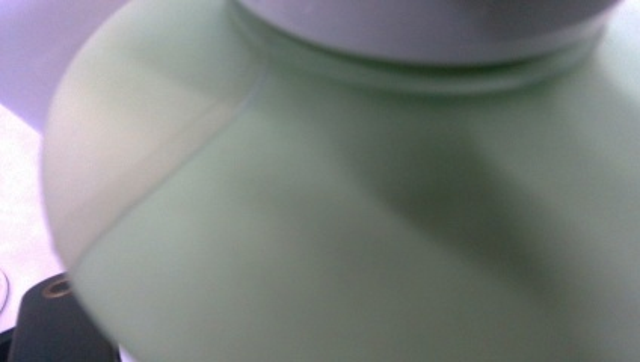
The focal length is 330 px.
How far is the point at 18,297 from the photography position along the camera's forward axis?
0.213 meters

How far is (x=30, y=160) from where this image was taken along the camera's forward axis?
0.272m

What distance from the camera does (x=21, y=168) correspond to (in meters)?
0.268

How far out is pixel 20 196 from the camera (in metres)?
0.253

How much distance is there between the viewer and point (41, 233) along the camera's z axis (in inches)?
9.34

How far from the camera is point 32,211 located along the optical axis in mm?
247
